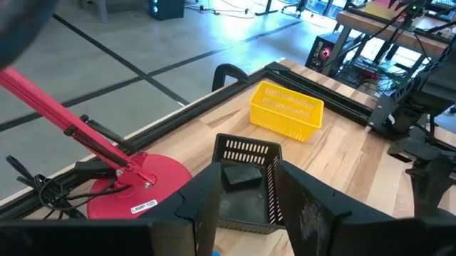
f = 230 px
est. length of the black tray (centimeters): 6.0
